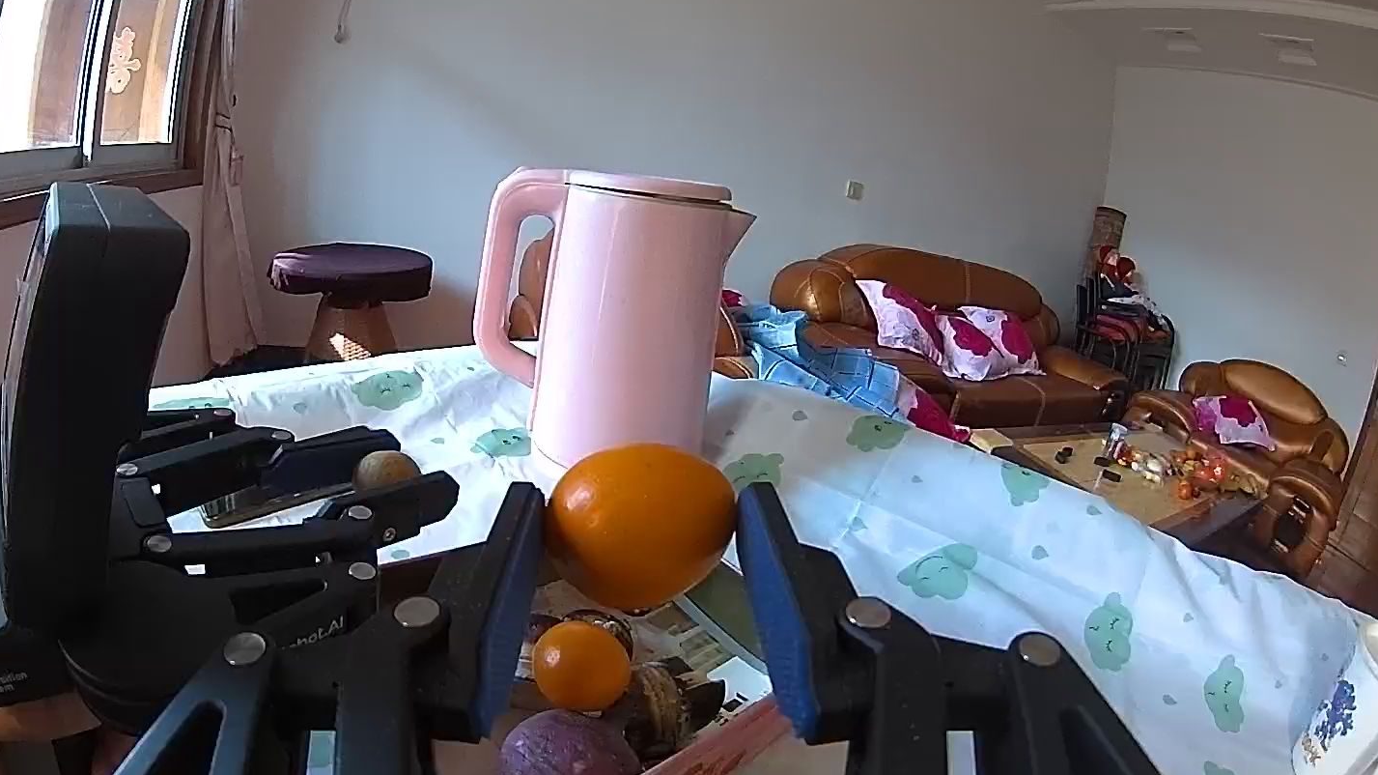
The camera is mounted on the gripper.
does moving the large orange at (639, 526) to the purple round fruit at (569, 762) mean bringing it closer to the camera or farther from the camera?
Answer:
Farther
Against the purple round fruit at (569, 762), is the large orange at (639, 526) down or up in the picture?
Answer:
Up
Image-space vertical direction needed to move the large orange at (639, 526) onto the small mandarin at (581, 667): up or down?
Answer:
Down
